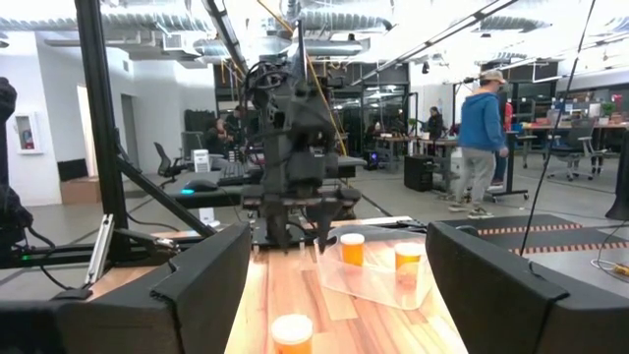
1. Distance between the surface at x=513, y=319 and the surface at x=430, y=61 please
(Unit: meters)
5.94 m
2. At what distance from the camera does the surface at x=513, y=319 appear? (Unit: meters)
0.07 m
3. What's the front-to-back distance from the surface at x=542, y=339 to the surface at x=430, y=61, relative to the camera? (Unit: meters)
5.26 m
4. Between the surface at x=542, y=339 and the surface at x=333, y=30, how far is it? (Unit: meters)
4.84 m
5. Please compare the surface at x=418, y=117 and the surface at x=333, y=30 and say which is nearer to the camera.
The surface at x=333, y=30
6. how far apart the surface at x=570, y=192 and the surface at x=233, y=258
(Unit: meters)
5.62 m
7. What's the camera's distance to the surface at x=570, y=192? (Unit: meters)
4.39 m
